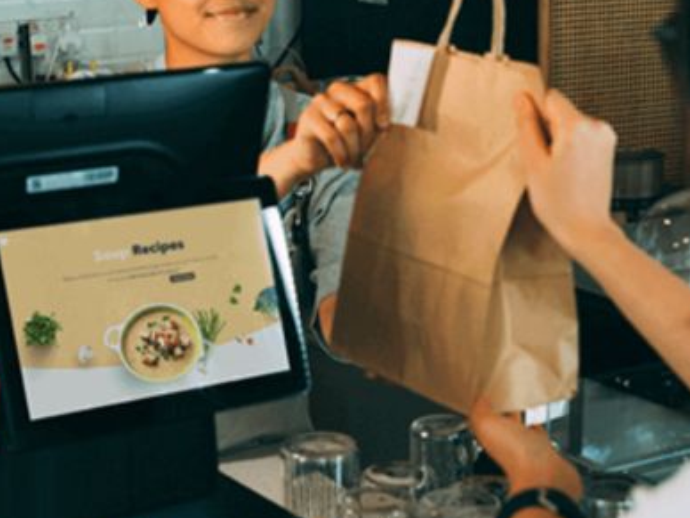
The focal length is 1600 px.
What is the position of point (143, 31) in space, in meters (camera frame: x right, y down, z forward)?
(-0.50, -0.56, 3.95)

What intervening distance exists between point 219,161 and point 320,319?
0.42 meters

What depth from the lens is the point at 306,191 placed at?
2.26 meters

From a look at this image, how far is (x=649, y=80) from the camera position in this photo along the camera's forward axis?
4190 mm

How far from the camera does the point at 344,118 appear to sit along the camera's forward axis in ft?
5.51

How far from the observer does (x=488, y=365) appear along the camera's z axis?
1.57 meters

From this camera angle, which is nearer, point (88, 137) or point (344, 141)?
point (88, 137)

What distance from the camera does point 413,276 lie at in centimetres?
165

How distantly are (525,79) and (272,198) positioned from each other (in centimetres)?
32

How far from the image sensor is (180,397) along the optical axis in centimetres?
132

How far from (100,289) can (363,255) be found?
0.47 meters

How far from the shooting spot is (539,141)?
147 centimetres

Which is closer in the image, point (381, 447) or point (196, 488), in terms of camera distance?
point (196, 488)

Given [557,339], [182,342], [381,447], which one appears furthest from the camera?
[381,447]

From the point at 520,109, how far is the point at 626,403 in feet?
4.37

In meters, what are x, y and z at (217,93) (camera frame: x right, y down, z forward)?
(-0.11, -0.15, 1.43)

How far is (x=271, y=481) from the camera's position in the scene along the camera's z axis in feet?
5.96

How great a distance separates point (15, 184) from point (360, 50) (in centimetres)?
282

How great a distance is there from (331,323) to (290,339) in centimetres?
41

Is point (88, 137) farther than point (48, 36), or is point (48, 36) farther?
point (48, 36)

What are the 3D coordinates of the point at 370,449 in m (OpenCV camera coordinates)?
(0.05, 0.34, 2.85)

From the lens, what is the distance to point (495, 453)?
1.45 metres

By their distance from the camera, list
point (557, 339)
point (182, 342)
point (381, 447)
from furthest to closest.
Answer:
point (381, 447), point (557, 339), point (182, 342)
